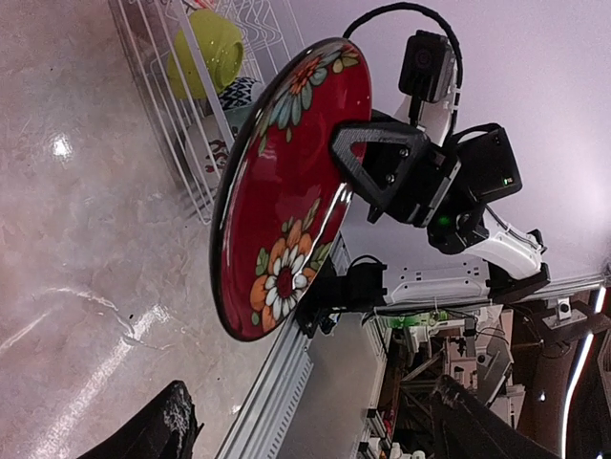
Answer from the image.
**Need the left-right offset of the red plate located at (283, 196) wrt the fingertips. Reply in plain English.**
From here, 0.013 m to the left.

**What depth does the camera see the red plate at? Reply in plain English.**
Close to 0.171 m.

